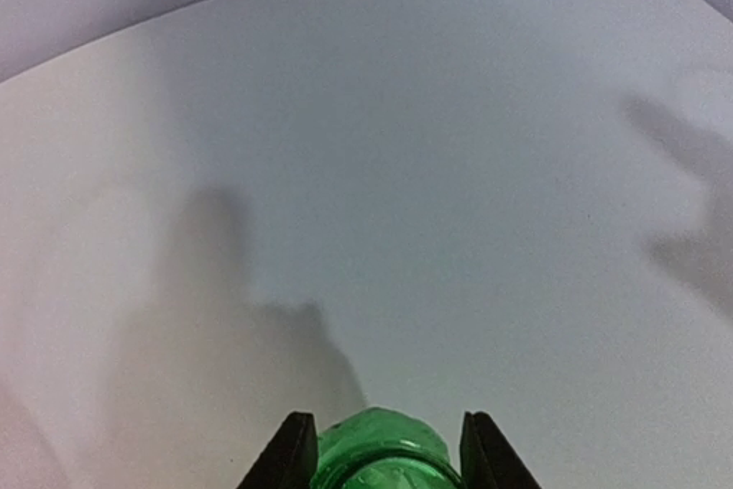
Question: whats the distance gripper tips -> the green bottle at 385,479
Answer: Approx. 11 mm

